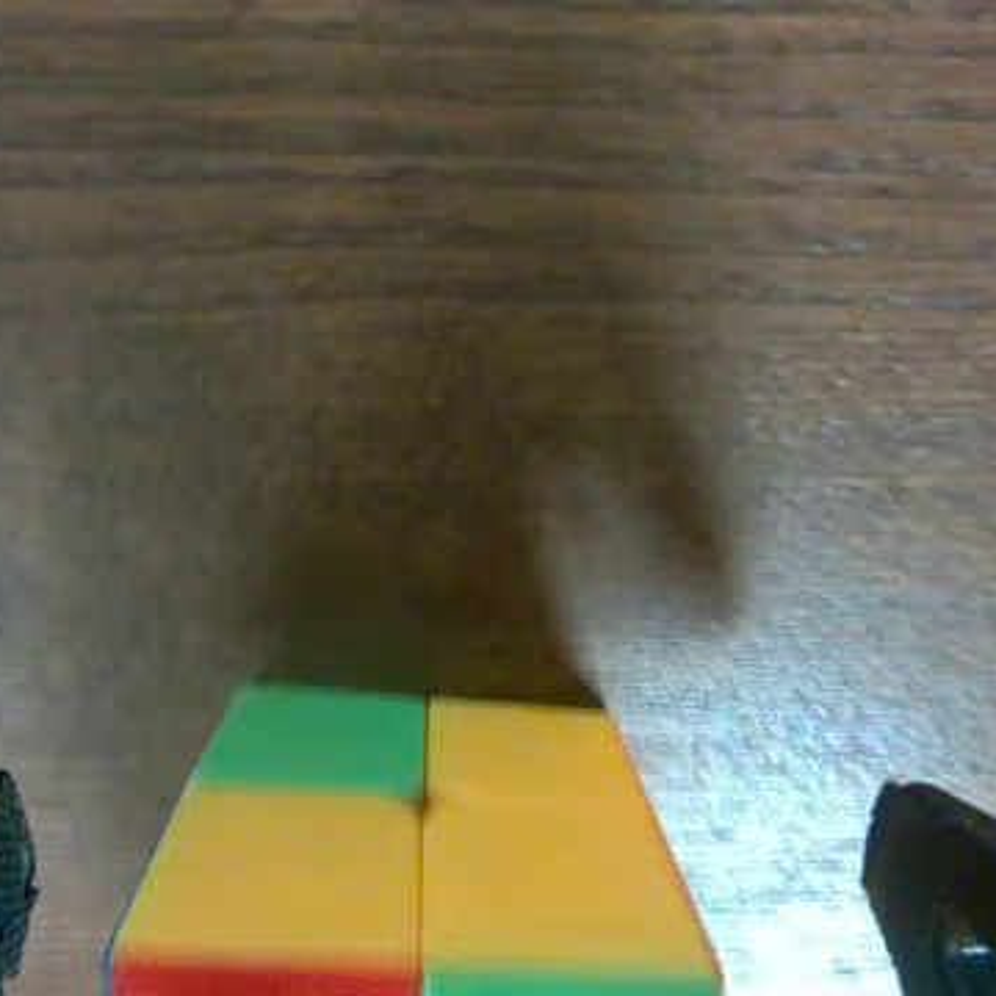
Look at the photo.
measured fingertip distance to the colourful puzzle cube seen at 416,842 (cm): 1
